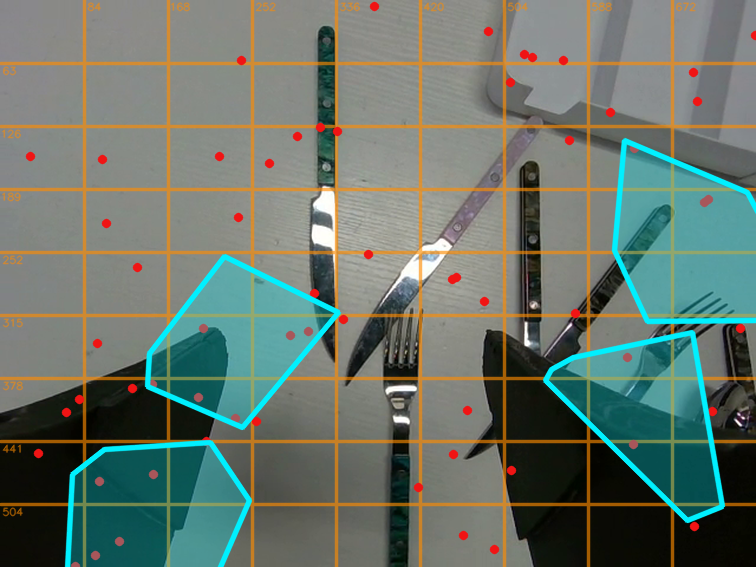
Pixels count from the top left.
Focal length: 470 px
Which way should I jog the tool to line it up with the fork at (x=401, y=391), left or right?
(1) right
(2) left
(1) right
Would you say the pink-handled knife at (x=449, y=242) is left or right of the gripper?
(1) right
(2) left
(1) right
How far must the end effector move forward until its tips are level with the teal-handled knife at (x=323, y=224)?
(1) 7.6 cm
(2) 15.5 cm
(2) 15.5 cm
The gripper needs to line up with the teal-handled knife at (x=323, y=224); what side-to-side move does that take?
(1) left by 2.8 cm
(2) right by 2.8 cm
(1) left by 2.8 cm
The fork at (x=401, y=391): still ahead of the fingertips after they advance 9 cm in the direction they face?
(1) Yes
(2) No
(2) No
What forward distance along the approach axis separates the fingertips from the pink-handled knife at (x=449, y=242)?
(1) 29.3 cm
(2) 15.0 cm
(2) 15.0 cm
